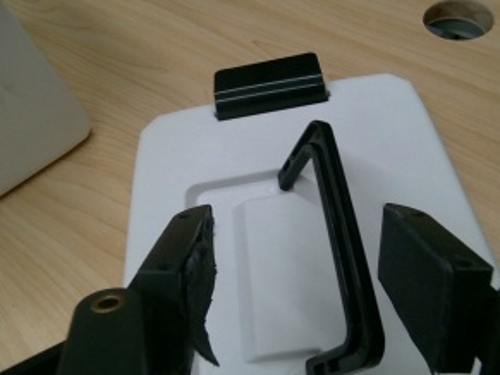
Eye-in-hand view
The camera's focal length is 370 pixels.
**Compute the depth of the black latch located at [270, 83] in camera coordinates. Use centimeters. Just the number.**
22.1

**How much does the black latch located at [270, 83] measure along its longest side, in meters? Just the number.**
0.064

